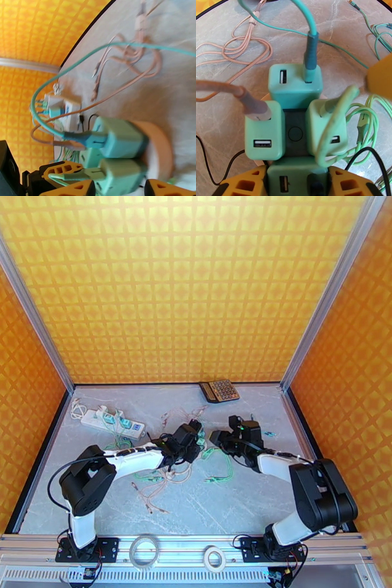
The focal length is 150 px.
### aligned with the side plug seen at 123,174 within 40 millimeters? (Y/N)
Y

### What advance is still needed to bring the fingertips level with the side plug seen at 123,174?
22 millimeters

